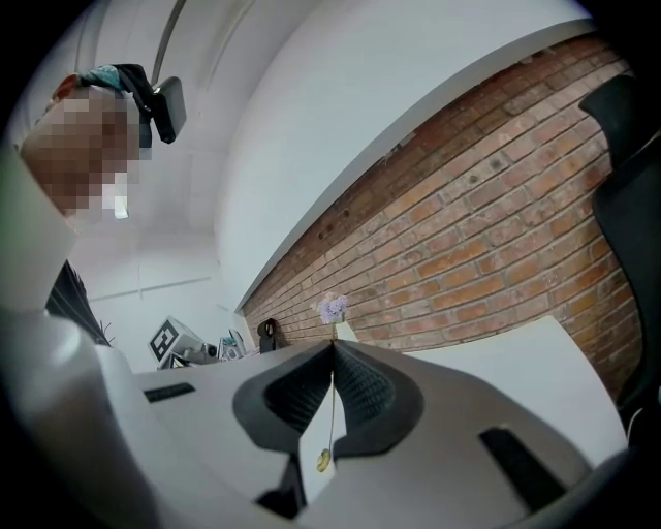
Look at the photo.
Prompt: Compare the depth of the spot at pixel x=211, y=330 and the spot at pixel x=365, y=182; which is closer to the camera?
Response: the spot at pixel x=365, y=182

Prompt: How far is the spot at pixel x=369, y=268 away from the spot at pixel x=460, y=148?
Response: about 54.0 cm

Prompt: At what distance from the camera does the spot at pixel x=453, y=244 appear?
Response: about 40.6 cm

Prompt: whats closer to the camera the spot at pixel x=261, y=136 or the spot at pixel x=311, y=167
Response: the spot at pixel x=311, y=167

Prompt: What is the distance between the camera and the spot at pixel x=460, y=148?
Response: about 33.3 cm

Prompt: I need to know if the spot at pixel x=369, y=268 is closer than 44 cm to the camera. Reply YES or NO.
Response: NO

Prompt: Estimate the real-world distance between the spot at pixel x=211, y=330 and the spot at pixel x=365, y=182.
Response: about 291.1 cm

